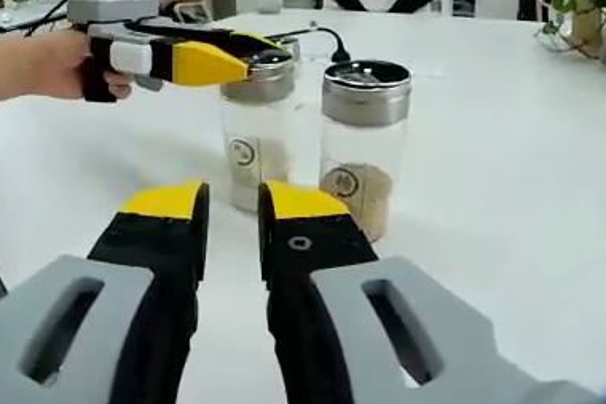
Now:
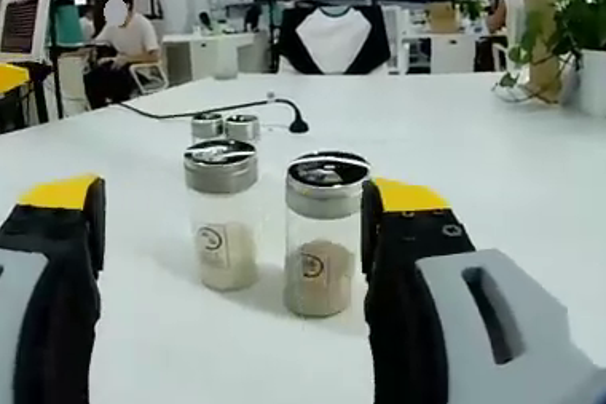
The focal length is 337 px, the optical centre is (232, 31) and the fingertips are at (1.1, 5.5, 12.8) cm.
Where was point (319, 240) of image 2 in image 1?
[354, 162]
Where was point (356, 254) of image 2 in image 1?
[391, 178]
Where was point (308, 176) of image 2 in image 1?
[345, 79]
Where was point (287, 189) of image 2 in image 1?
[322, 93]
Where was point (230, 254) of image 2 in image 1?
[262, 170]
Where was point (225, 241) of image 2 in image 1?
[258, 156]
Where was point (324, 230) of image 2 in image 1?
[361, 143]
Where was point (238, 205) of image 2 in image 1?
[272, 115]
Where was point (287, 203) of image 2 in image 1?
[322, 109]
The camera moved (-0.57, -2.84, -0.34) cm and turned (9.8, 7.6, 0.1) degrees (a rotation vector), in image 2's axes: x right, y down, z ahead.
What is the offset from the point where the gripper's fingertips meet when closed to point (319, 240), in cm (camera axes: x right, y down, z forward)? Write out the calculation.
Same point in image 1: (354, 162)
Lens distortion: too large to triangulate
Depth ≈ 17.0 cm
Right of the camera ≈ 5.3 cm
Down from the camera ≈ 12.6 cm
Offset = (right, down, depth) - fingertips = (5.3, 12.6, 17.0) - (1.1, 5.5, 12.8) = (4.2, 7.1, 4.2) cm
Between the fingers? no
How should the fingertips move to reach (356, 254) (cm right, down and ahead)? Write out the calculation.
Same point in image 1: (391, 178)
Lens distortion: too large to triangulate
Depth ≈ 17.5 cm
Right of the camera ≈ 8.2 cm
Down from the camera ≈ 14.7 cm
Offset = (right, down, depth) - fingertips = (8.2, 14.7, 17.5) - (1.1, 5.5, 12.8) = (7.1, 9.2, 4.7) cm
Between the fingers? no
